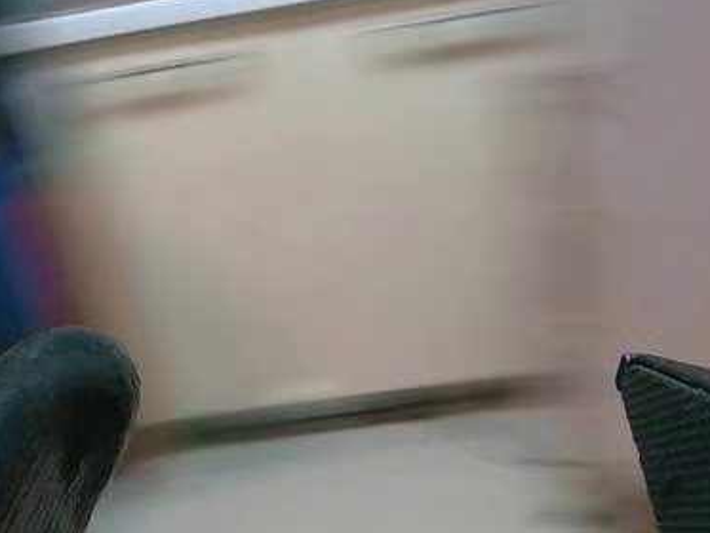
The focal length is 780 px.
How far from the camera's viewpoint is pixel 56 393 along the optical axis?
79 mm

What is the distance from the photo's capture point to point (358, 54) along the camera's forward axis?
3.365ft

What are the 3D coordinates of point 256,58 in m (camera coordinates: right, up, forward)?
(-0.132, 0.275, 1.031)

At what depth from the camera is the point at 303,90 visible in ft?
3.438

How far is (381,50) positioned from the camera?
1.023 meters

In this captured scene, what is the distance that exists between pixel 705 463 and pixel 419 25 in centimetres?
98.1

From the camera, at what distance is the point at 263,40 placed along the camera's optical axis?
1.021 m

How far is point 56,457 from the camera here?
3.03 inches

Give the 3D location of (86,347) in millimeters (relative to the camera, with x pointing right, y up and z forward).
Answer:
(-31, -9, 89)

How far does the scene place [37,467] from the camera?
0.072 m

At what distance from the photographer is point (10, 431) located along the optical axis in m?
0.069

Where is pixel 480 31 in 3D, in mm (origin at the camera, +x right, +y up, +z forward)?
(158, 298, 1009)

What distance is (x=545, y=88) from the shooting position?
1037 mm
